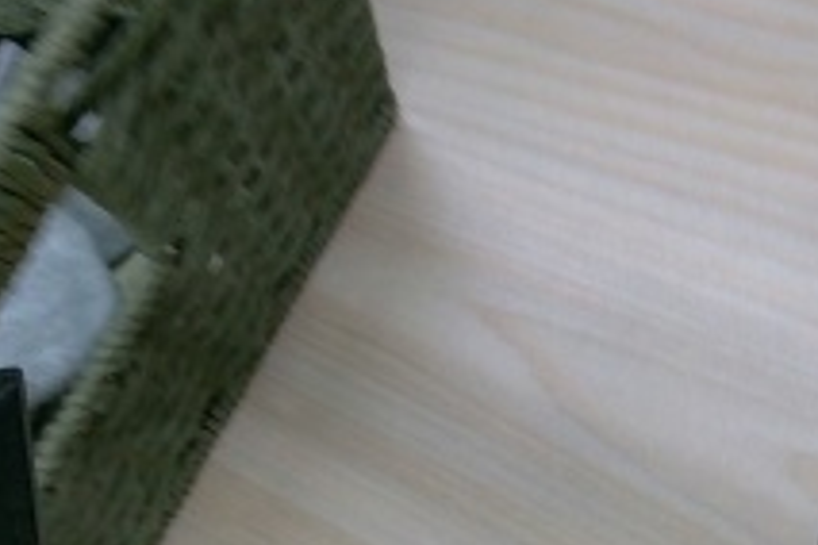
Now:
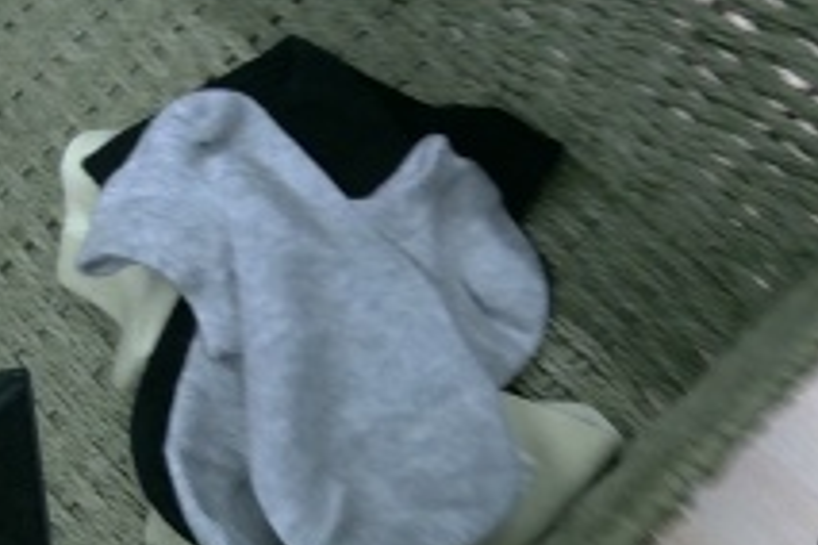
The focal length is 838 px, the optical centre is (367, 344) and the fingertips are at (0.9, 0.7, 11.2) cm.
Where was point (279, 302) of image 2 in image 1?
out of view
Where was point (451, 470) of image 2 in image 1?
[44, 311]
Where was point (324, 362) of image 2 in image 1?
out of view
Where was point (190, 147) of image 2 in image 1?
out of view
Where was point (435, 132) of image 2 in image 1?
[10, 41]
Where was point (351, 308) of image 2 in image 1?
out of view
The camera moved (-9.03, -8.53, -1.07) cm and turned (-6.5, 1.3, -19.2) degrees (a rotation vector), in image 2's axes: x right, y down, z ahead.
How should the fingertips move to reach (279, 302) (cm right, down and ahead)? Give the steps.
Match in image 1: out of view, so can't triangulate
Depth by eye ≈ 19.7 cm
Right of the camera = (x - centre x) * depth / focal length = (279 - 367) * 19.7 / 838 = -2.1 cm
Down from the camera = (y - centre y) * depth / focal length = (302 - 344) * 19.7 / 838 = -1.0 cm
From the fingertips = (right, down, depth) - fingertips = (-2.1, -1.0, 19.7) - (0.9, 0.7, 11.2) = (-3.0, -1.7, 8.5) cm
Would the fingertips close on that exact spot? no
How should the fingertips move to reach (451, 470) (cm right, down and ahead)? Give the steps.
Match in image 1: (44, 311)
Lens distortion: small
Corrected for the turn = (44, 311) rotated by (6.5, -1.3, 19.2) degrees = (62, 105)
Disparity in x = 62 - 451 = -389 px
Pixels from centre = 62 - 367 = -305 px
Depth = (focal length * move right - pixels from centre * move ahead) / disparity = (838 * (-9.03) - (-305) * (-1.07)) / (-389) = (-7567.14 - 326.35) / (-389) = -7893.49 / (-389) = 20.3 cm
Right of the camera = (x - centre x) * depth / focal length = (451 - 367) * 20.3 / 838 = 2.0 cm
Down from the camera = (y - centre y) * depth / focal length = (470 - 344) * 20.3 / 838 = 3.1 cm
From the fingertips = (right, down, depth) - fingertips = (2.0, 3.1, 20.3) - (0.9, 0.7, 11.2) = (1.1, 2.4, 9.1) cm
Would the fingertips close on that exact spot? no
